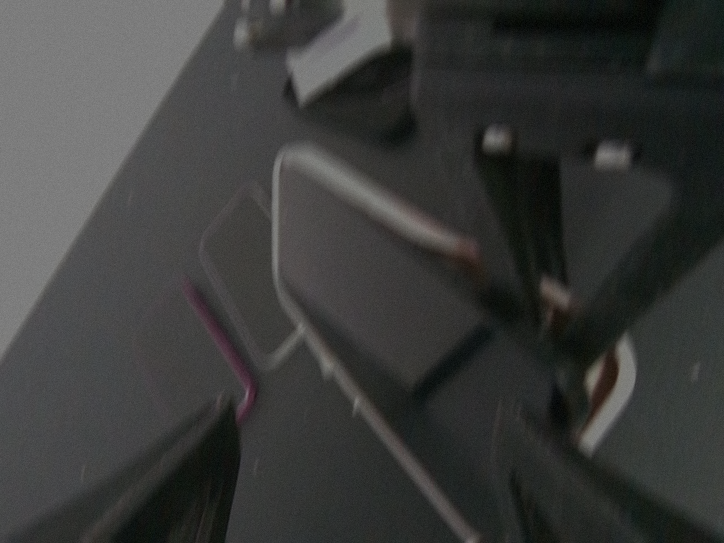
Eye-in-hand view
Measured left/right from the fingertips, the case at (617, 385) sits 57 mm to the right.
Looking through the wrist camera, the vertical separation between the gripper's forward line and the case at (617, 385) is 5 mm up.
